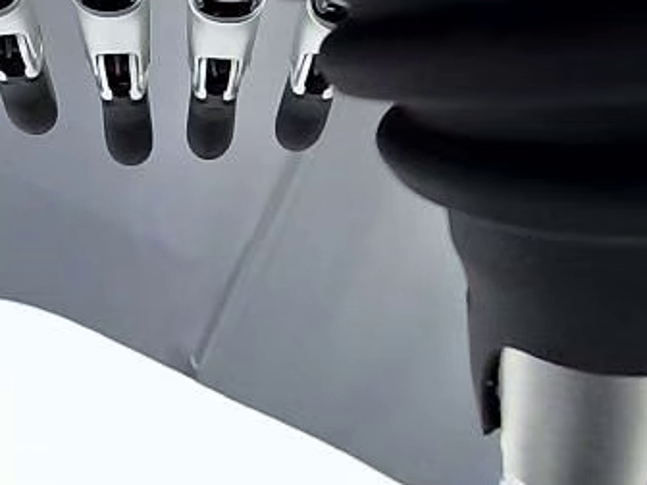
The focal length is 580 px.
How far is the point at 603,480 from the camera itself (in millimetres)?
81

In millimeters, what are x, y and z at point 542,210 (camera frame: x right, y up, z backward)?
(21, 3, -62)

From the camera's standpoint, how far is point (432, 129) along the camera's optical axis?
6.8 cm

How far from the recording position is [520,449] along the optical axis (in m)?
0.085

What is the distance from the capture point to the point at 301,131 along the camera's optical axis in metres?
0.190

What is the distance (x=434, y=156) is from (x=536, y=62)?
0.055 ft

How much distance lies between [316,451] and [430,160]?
0.767 m

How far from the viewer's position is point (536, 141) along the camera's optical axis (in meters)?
0.061

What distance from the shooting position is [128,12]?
0.463ft

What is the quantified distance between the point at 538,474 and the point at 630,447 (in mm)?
13

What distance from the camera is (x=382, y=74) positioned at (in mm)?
64

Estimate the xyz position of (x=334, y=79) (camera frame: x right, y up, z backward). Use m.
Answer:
(0.001, 0.020, -0.073)

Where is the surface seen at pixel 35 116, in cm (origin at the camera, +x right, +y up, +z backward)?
(-8.6, 3.8, -16.3)

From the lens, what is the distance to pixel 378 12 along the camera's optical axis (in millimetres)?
63

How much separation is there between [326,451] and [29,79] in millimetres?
727

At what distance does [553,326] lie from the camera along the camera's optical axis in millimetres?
72

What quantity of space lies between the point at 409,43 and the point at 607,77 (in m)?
0.018
